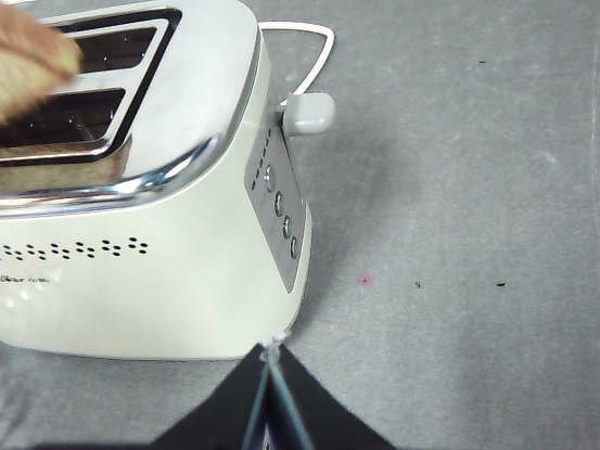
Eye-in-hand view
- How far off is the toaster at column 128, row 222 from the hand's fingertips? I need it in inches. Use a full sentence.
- Right now, the toaster at column 128, row 222 is 4.2 inches from the gripper tips.
